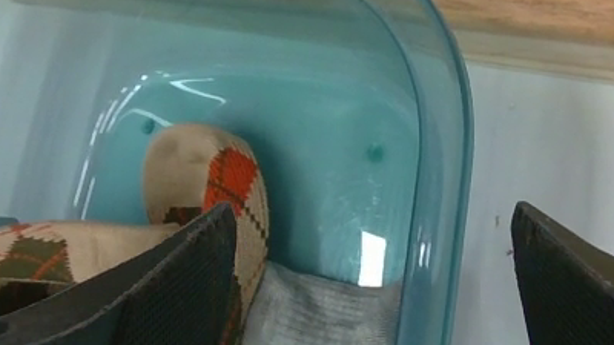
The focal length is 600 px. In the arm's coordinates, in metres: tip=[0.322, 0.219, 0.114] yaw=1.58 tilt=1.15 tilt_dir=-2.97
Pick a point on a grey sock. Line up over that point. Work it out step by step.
Grey sock: at (318, 336)
Where the gripper would land: (400, 227)
Gap right in the image ≈ -0.057 m
Gap up in the image ≈ -0.034 m
Image right, in the arm's axes = (cos(yaw), sin(yaw)) = (cos(1.58), sin(1.58)) = (-0.009, 1.000)
Image up, in the arm's axes = (-sin(yaw), cos(yaw)) = (-1.000, -0.009)
Move = gap right × image right + gap up × image up = -0.057 × (-0.009, 1.000) + (-0.034) × (-1.000, -0.009) = (0.035, -0.057) m
New position = tip + move = (0.322, 0.219) + (0.035, -0.057) = (0.357, 0.162) m
Distance to move = √(0.035² + (-0.057)²) = 0.067 m
Lined up before moving (within 0.02 m)? 0.067 ≥ 0.02, so no
